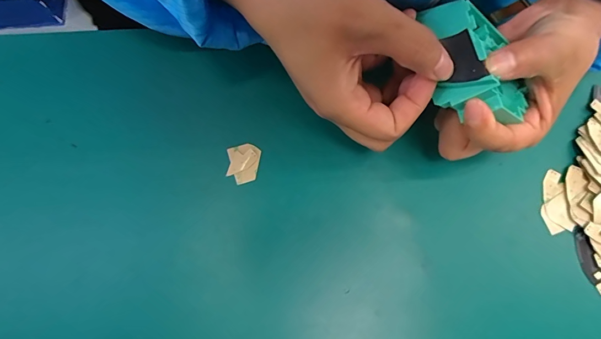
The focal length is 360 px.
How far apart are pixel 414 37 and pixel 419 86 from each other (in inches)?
1.42

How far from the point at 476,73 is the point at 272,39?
11.2 cm

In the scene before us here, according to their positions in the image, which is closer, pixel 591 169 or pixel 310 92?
pixel 310 92

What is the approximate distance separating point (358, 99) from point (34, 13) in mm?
1227

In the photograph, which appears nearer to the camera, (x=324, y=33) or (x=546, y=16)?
(x=324, y=33)

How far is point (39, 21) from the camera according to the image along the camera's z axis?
3.516ft

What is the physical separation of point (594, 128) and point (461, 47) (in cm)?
16.3

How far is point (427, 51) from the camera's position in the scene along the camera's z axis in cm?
18.4

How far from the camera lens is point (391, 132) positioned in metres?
0.213

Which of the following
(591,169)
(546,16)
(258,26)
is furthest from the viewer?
(591,169)

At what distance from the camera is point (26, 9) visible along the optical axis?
1020mm

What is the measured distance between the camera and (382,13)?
17.6 centimetres

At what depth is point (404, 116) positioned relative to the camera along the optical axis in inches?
8.33

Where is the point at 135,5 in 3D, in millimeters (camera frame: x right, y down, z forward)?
(-119, -118, 260)

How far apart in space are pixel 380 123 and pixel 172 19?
174mm

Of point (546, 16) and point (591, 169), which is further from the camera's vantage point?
point (591, 169)

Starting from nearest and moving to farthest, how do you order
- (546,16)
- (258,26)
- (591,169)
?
1. (258,26)
2. (546,16)
3. (591,169)

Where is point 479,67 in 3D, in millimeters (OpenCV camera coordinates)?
(96, -55, 193)

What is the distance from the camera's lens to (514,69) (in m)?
0.192

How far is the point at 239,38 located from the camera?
0.249m

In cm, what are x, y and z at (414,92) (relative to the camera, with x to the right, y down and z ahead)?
(6.7, -4.5, 21.0)

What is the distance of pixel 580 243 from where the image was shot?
262mm

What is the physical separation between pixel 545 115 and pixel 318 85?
0.152m
